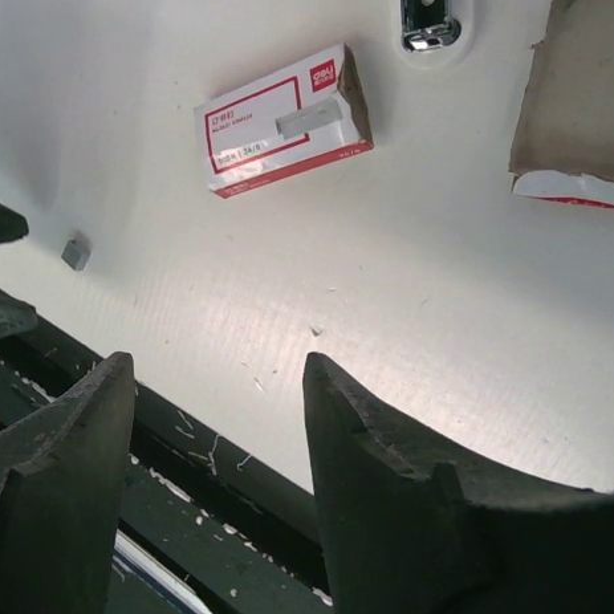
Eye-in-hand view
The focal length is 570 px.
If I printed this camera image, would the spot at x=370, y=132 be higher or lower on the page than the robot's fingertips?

higher

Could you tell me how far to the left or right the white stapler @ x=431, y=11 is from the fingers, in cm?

right 7.0 centimeters

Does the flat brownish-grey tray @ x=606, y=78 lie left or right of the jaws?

right

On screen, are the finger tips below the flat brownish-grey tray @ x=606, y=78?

yes

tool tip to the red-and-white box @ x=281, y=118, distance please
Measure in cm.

11.0 centimeters

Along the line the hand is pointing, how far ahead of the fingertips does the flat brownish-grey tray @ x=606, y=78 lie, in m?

0.082 meters

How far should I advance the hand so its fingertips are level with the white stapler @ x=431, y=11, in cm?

10.9 centimeters

